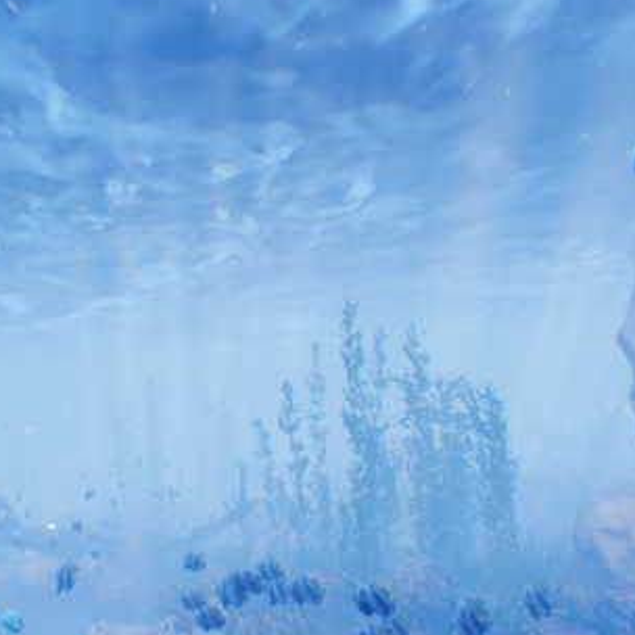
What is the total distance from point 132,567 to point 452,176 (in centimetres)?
1798

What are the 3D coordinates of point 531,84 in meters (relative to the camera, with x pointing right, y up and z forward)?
(4.66, 5.08, 16.46)

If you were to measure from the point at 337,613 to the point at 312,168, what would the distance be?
12.2 meters

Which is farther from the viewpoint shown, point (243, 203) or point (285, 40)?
point (243, 203)

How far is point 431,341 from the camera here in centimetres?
6638

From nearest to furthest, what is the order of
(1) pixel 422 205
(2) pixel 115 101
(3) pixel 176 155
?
(2) pixel 115 101 < (3) pixel 176 155 < (1) pixel 422 205

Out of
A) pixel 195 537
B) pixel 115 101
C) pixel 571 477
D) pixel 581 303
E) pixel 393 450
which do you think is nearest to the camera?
pixel 115 101

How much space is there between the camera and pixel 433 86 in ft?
52.5

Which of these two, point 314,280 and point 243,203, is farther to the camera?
point 314,280

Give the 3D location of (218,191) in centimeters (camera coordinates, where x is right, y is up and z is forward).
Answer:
(-317, 376, 2093)

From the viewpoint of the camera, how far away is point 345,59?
14.4m

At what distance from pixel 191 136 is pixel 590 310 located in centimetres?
4335

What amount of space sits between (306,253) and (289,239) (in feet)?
8.36

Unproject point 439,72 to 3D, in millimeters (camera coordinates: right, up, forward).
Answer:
(2466, 5091, 15407)

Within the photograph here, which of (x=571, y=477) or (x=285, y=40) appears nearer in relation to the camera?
(x=285, y=40)

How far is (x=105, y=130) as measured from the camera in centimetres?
1621

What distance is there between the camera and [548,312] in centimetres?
5276

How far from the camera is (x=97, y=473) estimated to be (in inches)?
2191

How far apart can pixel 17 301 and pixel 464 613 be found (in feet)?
101

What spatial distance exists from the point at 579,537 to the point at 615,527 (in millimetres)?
840

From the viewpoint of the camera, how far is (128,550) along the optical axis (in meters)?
24.2

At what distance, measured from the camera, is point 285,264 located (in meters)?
30.8

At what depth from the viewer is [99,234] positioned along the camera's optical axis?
24.0 metres
